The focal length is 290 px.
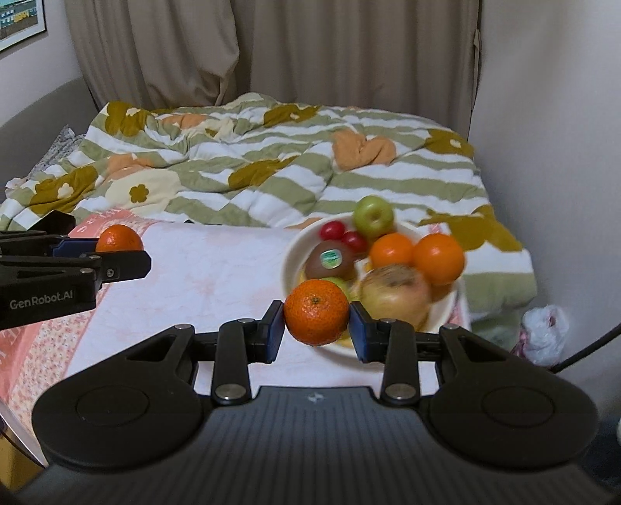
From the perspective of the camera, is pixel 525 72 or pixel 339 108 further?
pixel 339 108

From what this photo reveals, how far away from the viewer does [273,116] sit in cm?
112.1

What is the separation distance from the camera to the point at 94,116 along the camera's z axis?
1.279 meters

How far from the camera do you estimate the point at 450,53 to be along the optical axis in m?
1.026

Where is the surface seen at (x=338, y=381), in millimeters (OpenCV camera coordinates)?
(23, 138, 265)

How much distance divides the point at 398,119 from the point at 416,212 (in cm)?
67.5

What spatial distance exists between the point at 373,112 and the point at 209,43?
0.826 m

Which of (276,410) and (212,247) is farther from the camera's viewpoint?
(212,247)

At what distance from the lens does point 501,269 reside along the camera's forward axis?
18.21 inches

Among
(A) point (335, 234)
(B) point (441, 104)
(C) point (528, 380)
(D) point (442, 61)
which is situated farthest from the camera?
(B) point (441, 104)

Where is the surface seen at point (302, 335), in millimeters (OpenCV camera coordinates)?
(-5, 43, 128)

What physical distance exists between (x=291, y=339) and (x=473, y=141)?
4.098 feet

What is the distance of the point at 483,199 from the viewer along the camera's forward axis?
28.05 inches

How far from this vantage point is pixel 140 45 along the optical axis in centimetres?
102.7

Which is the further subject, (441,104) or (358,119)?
(441,104)

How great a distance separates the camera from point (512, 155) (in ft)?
2.669

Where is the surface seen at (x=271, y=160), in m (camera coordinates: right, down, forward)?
(-0.137, -0.256, 0.890)

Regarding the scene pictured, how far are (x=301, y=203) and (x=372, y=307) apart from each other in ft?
1.628

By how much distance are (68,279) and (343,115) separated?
119.6 cm

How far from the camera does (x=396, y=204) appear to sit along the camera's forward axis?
718mm

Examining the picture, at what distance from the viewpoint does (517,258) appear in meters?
0.467

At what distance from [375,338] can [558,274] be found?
0.789 metres

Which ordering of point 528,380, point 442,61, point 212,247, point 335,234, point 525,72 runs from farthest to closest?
point 442,61, point 525,72, point 212,247, point 335,234, point 528,380
